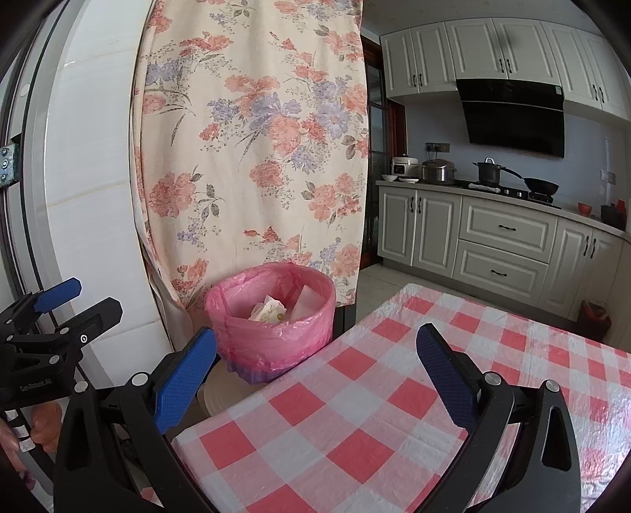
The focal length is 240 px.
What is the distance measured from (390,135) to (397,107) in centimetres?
35.2

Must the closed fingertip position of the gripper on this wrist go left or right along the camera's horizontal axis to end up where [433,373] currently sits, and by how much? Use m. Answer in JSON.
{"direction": "right", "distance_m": 0.045}

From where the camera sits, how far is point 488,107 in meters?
1.258

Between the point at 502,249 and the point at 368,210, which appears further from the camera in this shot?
the point at 368,210

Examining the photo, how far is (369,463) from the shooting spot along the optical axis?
194 millimetres

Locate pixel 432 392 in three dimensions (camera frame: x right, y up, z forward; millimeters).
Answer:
(162, -184, 278)

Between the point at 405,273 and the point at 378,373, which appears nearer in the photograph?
the point at 378,373

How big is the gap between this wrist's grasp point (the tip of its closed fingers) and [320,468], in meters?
0.201

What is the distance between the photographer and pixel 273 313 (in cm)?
45.0

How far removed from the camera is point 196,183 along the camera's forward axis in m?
0.459

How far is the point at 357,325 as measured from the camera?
1.470 ft

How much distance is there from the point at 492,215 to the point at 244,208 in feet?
5.189

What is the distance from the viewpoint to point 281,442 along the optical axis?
9.02 inches

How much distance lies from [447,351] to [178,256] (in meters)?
0.505

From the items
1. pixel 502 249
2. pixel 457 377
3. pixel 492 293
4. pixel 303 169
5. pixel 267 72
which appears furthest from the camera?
pixel 492 293

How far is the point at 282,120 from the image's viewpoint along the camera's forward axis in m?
0.540

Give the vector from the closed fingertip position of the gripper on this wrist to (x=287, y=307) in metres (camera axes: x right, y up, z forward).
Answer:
(-0.070, -0.074, 0.434)

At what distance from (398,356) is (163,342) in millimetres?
510

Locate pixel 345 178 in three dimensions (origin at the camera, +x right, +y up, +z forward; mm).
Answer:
(90, 261, 739)

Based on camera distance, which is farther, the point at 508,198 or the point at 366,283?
the point at 366,283

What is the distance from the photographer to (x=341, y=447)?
8.63 inches

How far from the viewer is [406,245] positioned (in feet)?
6.447

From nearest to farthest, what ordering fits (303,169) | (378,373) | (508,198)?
(378,373) → (303,169) → (508,198)

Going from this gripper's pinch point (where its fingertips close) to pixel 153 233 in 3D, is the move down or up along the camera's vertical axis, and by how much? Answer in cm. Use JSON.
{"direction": "up", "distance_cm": 9.4}

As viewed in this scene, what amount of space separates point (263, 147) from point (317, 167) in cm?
18.0

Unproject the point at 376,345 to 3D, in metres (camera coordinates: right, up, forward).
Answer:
(0.100, -0.144, 0.391)

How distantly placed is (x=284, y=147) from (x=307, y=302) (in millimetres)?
384
